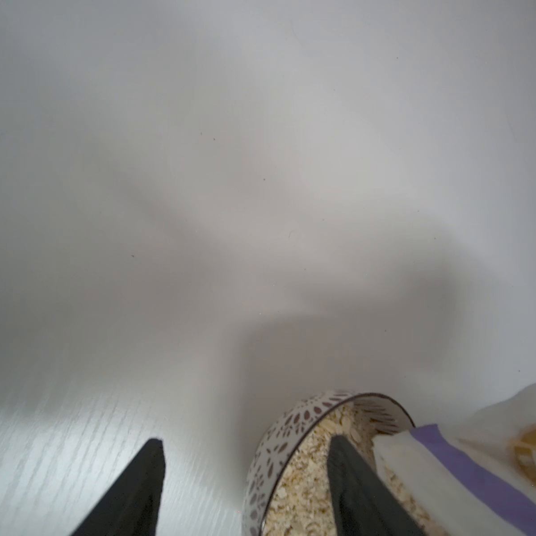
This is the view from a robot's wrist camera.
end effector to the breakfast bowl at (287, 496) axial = 2.7 cm
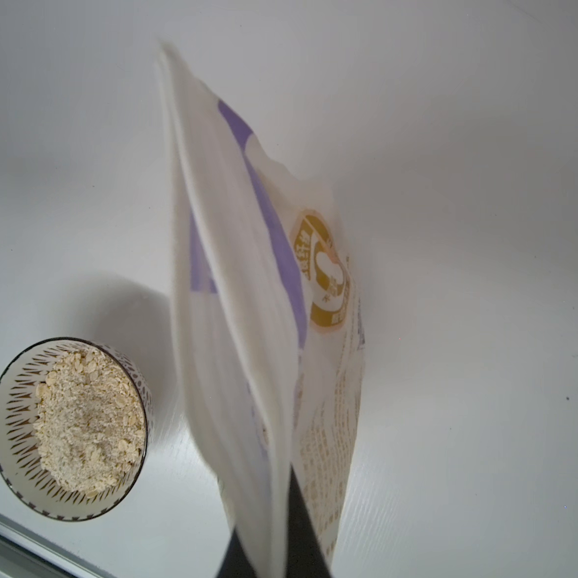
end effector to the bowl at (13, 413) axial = 11.2 cm
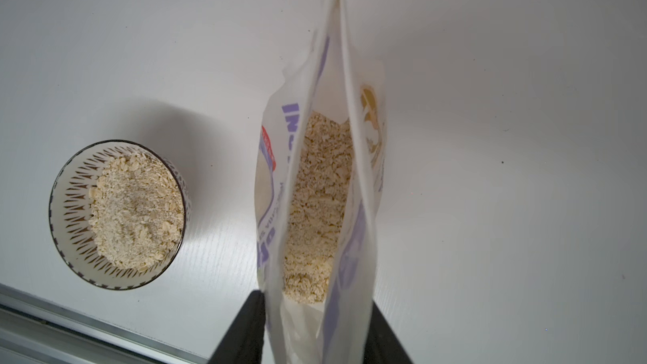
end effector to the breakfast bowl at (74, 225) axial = 12.0 cm
